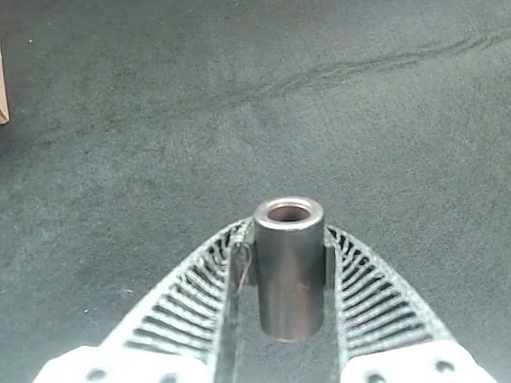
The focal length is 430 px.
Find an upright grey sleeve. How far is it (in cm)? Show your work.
Position in the image: (290, 267)
Endpoints: (287, 198), (287, 341)
Size in the image = 341 - 198 = 143 px
Actual size ~ 4.2 cm
Depth = focal length * actual size / size in the image = 430 * 4.2 / 143 = 12.6 cm
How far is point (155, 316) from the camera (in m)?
0.09
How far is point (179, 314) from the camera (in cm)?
9.0
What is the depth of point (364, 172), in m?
0.29
